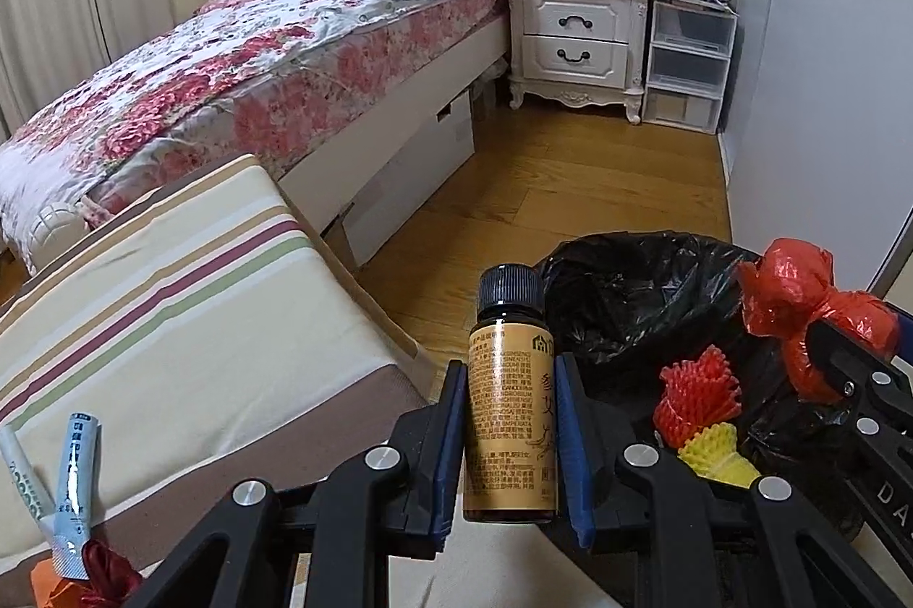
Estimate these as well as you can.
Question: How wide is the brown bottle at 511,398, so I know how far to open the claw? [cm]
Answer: 2.1

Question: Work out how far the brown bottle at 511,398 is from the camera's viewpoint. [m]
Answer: 0.104

